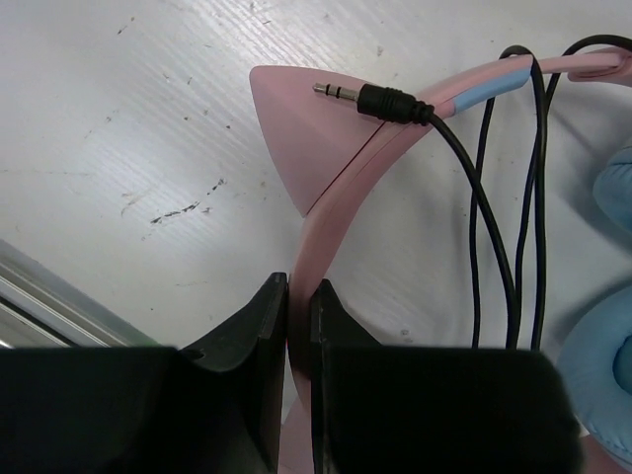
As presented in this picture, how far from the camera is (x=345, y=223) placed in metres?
0.117

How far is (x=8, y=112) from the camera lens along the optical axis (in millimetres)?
163

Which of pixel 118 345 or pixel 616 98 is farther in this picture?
pixel 118 345

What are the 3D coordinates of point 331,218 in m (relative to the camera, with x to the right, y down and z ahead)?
(0.004, -0.006, 0.115)

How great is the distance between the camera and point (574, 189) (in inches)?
6.76

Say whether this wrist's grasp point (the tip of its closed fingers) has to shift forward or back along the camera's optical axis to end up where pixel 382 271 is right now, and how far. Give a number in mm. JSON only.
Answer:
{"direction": "forward", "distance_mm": 34}

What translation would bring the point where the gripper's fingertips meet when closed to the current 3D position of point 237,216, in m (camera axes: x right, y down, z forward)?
(-0.029, -0.027, 0.026)

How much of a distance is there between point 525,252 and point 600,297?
0.154 feet

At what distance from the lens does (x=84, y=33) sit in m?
0.153

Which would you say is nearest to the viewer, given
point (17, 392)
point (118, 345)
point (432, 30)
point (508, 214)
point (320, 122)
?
point (17, 392)

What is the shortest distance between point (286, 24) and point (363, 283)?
0.116 m

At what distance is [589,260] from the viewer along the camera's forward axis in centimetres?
18.1

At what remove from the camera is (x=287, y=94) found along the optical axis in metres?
0.119

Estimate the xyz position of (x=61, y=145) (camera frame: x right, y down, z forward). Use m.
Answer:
(-0.110, -0.041, 0.167)

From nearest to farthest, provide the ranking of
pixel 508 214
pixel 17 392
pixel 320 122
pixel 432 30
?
pixel 17 392, pixel 320 122, pixel 432 30, pixel 508 214

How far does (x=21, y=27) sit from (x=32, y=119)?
0.116ft

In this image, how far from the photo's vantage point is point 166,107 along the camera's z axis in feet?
0.531

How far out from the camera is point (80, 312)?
0.634 ft

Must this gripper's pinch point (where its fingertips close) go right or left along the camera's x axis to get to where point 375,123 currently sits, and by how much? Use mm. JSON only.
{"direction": "right", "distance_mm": 23}

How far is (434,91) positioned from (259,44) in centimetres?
8.2

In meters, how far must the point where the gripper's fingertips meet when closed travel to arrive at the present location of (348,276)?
0.041

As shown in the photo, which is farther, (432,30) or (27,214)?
(27,214)

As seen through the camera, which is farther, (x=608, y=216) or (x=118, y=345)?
(x=118, y=345)

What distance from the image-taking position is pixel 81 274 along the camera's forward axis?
184 millimetres

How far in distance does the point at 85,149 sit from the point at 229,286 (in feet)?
0.287

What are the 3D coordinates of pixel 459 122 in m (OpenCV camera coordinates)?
(0.061, -0.050, 0.164)

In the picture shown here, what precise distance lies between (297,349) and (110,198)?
0.372 feet
